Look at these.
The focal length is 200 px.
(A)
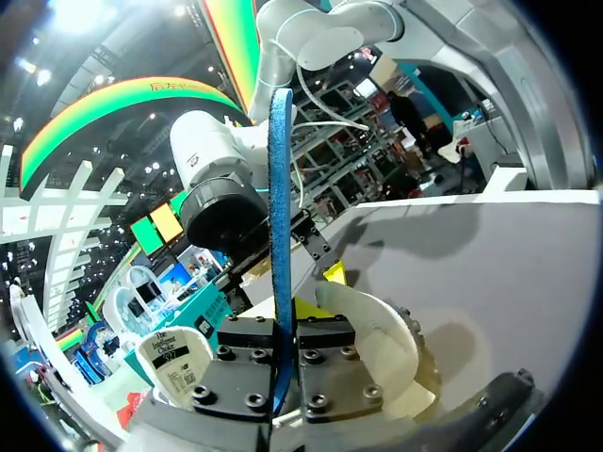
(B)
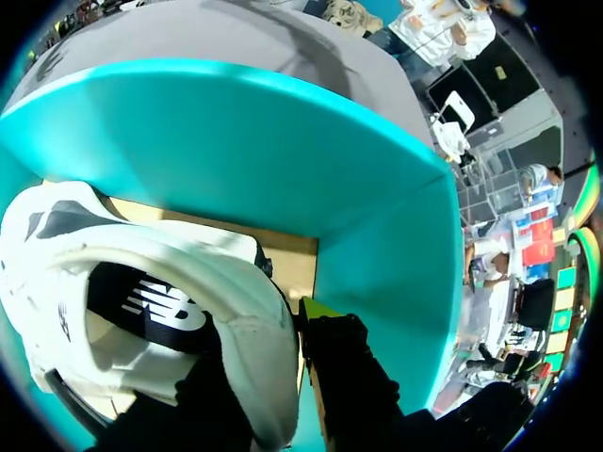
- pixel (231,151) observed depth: 73 millimeters
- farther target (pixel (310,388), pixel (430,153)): pixel (310,388)
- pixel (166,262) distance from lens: 70 millimeters
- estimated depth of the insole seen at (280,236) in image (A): 79 millimeters
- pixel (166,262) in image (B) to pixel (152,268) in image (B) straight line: 9 millimeters
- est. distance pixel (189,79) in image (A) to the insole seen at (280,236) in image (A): 5553 millimeters
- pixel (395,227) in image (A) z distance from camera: 413 millimeters
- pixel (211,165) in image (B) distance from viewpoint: 84 millimeters
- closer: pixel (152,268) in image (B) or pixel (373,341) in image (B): pixel (152,268) in image (B)
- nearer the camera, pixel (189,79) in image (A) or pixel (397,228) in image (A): pixel (397,228) in image (A)
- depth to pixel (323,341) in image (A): 72 millimeters
